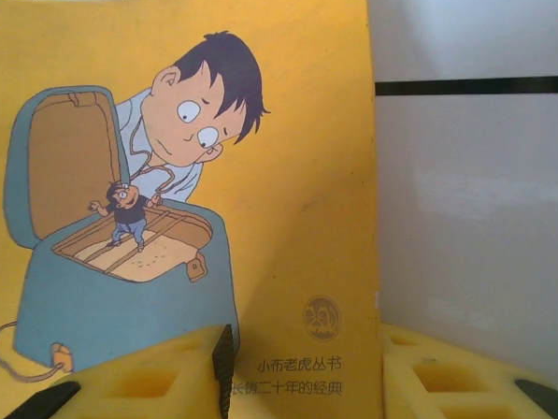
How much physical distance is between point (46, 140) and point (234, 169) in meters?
0.073

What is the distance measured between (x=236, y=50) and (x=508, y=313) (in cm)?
9.4

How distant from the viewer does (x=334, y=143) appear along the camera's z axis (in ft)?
0.281

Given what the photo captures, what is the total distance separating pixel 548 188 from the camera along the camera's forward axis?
0.075 metres

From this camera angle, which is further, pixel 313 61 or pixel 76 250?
pixel 76 250

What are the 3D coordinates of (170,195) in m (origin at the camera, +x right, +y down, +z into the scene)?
(-0.032, -0.004, 0.109)

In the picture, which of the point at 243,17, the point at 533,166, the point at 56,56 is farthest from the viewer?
the point at 56,56

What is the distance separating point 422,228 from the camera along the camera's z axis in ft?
0.290

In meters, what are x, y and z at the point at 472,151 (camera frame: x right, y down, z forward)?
(0.045, -0.013, 0.084)

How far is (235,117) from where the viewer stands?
101 millimetres

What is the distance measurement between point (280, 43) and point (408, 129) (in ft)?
0.131

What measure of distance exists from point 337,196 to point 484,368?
0.142ft

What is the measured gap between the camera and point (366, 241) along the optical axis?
0.258ft

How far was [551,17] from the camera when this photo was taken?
0.078 metres

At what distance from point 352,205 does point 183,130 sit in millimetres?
58

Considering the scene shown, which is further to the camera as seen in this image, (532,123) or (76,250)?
(76,250)

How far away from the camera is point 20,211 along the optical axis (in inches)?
4.82

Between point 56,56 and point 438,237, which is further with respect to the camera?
point 56,56

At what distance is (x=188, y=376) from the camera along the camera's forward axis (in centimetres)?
6.6

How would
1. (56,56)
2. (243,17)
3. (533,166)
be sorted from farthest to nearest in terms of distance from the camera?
(56,56) > (243,17) > (533,166)

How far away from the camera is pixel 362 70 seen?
0.086 meters

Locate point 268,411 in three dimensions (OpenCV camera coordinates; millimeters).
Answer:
(-2, 45, 82)

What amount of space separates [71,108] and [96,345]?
0.078 m
